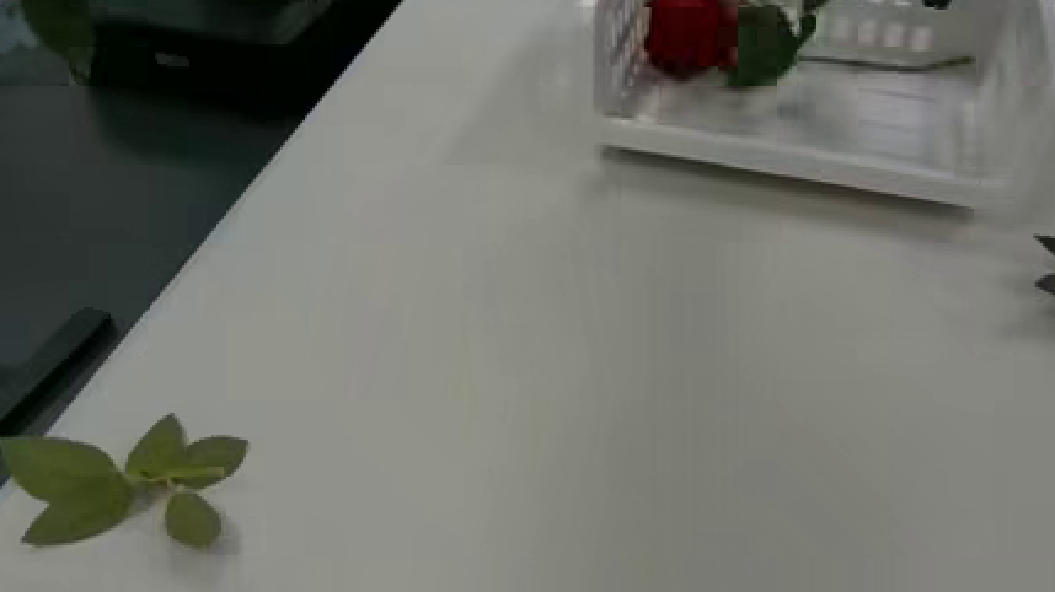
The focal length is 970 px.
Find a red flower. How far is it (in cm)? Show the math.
Pixel: (684, 33)
Edges: (650, 22), (736, 33)
Size in pixels = √((736 − 650)² + (33 − 22)²) = 87 px
Actual size ≈ 7.9 cm
Depth = focal length × actual size ÷ size in pixels = 970 × 7.9 ÷ 87 = 88.1 cm
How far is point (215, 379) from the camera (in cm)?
61.0
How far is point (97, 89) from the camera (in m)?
2.27
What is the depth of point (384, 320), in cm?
65.3
